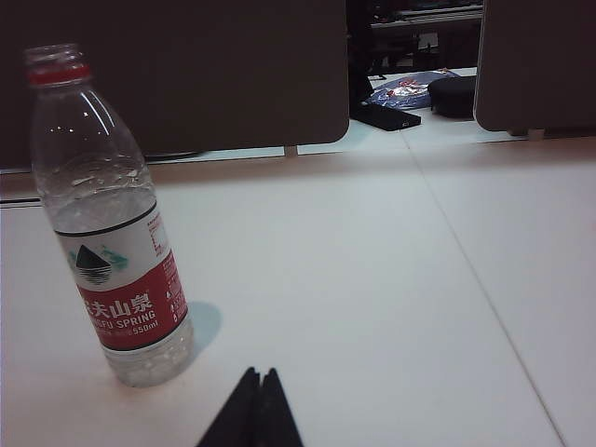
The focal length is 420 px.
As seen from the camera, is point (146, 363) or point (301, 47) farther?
point (301, 47)

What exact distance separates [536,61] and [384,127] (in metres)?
0.274

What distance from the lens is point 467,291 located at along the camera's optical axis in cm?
36.6

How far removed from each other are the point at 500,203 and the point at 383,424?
338 mm

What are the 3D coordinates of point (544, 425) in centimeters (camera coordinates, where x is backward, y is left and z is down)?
(-25.1, -14.3, 12.0)

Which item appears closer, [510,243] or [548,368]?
[548,368]

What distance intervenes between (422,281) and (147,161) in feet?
1.850

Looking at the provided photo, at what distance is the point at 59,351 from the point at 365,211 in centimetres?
34.4

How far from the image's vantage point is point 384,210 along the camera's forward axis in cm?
51.4

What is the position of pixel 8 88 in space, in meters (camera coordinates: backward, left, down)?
(-0.681, 0.474, -0.214)

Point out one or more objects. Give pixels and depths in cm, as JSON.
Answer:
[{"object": "bottle", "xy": [107, 218], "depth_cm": 24.3}]

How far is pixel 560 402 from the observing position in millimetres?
263

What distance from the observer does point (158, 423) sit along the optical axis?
277 millimetres

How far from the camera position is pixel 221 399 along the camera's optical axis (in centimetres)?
28.8

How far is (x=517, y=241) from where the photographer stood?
42.8 cm

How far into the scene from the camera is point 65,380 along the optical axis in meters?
0.317

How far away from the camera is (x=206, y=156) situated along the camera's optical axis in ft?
2.499

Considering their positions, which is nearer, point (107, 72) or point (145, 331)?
point (145, 331)
